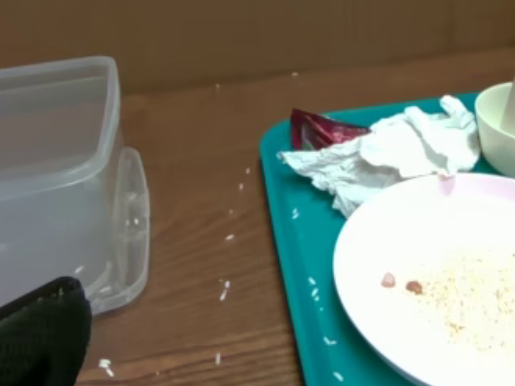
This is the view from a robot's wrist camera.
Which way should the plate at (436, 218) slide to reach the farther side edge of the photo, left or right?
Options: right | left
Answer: left
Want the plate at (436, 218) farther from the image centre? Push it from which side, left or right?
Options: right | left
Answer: left
